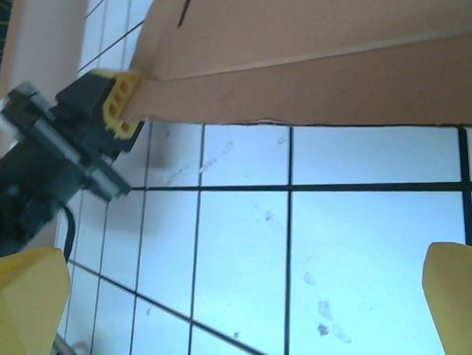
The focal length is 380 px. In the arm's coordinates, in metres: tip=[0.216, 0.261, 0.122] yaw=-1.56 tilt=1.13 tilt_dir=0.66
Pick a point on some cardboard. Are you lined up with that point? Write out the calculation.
Cardboard: pixel (323, 5)
Where the gripper would land, going straight down: (454, 261)
Offset right in the image: about -0.037 m
Offset up in the image: about 0.139 m
Image right, in the arm's axes = (cos(yaw), sin(yaw)) = (cos(-1.56), sin(-1.56)) = (0.011, -1.000)
Image up, in the arm's axes = (-sin(yaw), cos(yaw)) = (1.000, 0.011)
Move = offset right * image right + offset up * image up = -0.037 * (0.011, -1.000) + 0.139 * (1.000, 0.011) = (0.139, 0.039) m
New position = tip + move = (0.216, 0.261) + (0.139, 0.039) = (0.355, 0.300) m
Length of the move = sqrt(0.139^2 + 0.039^2) = 0.144 m
Lined up (within 0.02 m)? 0.144 >= 0.02, so no
